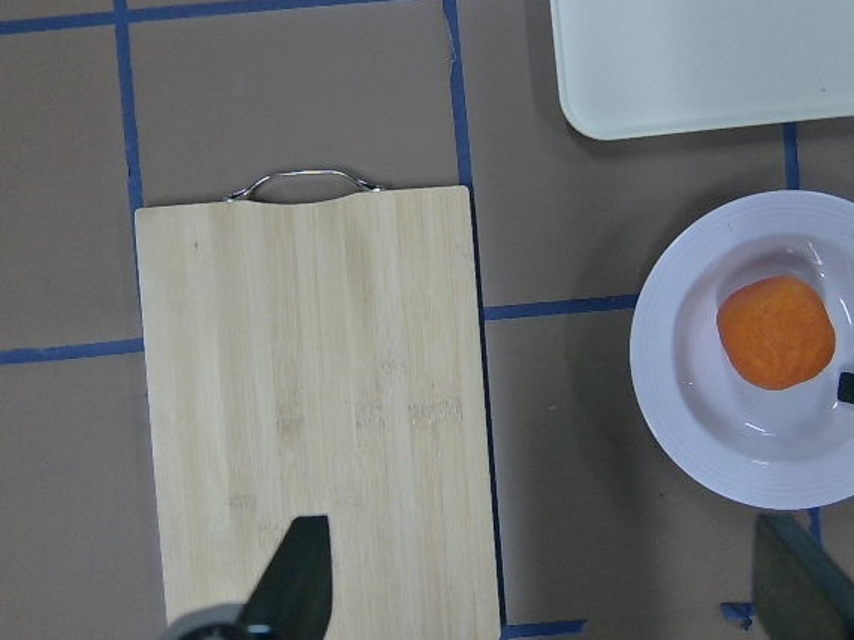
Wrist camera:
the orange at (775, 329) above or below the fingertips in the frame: above
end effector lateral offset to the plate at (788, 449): right: 8 in
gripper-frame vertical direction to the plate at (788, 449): down
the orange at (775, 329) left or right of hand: right
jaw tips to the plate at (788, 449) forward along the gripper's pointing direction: 13 in
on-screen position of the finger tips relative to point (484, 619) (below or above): above
